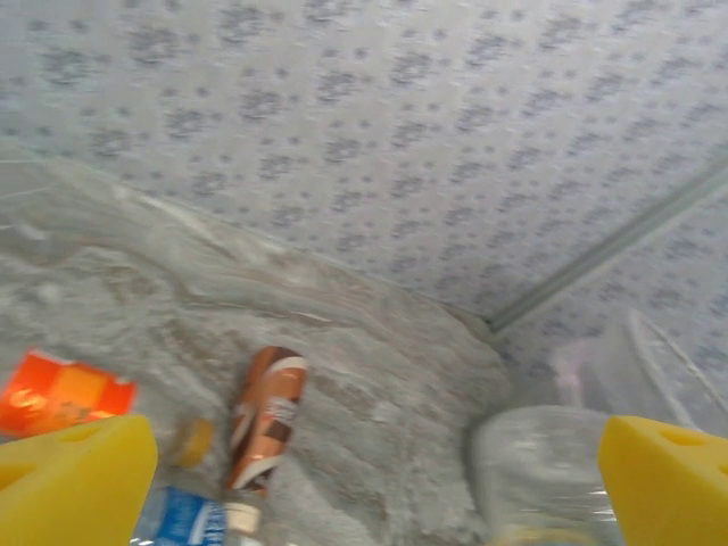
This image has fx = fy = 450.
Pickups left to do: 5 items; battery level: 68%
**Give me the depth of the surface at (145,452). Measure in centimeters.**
About 9.1 cm.

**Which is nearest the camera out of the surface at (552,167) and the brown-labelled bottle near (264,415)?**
The brown-labelled bottle near (264,415).

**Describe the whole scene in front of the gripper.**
A grey, marble-patterned surface holds a group of packaged items at the lower left and clear, see-through containers at the lower right. Behind it is a pale surface with a repeating floral pattern, and parts of the gripper show at the bottom edges. The image is somewhat blurry.

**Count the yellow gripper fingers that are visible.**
Two.

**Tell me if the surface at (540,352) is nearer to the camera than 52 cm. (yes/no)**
No.

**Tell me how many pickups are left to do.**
5 items

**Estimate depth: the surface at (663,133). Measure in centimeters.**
About 65.4 cm.

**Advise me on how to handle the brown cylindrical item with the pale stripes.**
Grip it gently around the middle so it doesn't get crushed or roll away.

